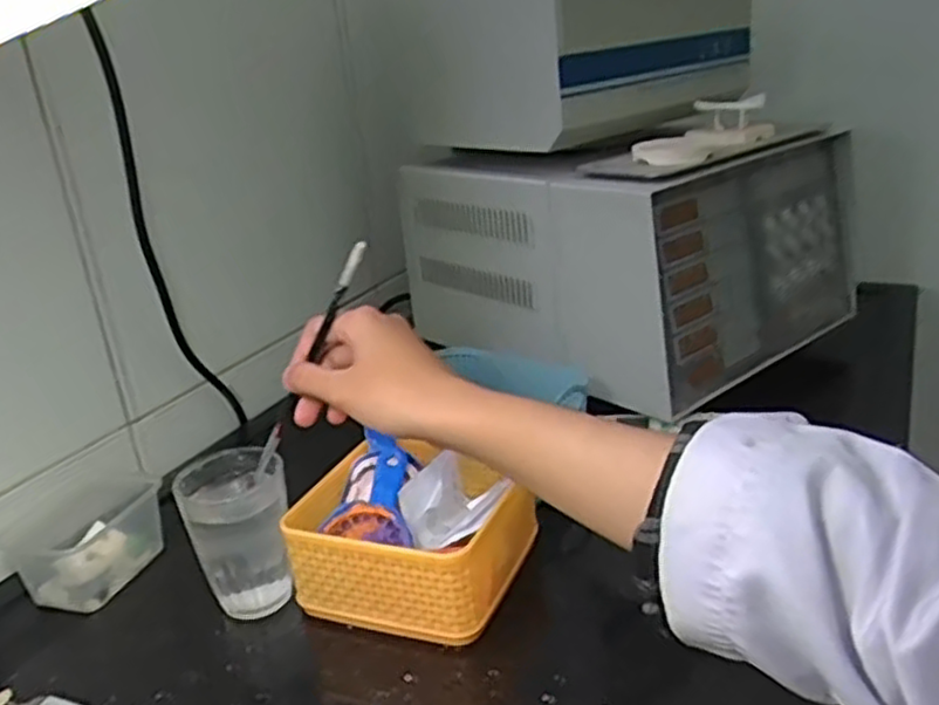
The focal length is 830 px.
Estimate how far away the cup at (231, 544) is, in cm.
54.1
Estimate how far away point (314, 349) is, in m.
0.501
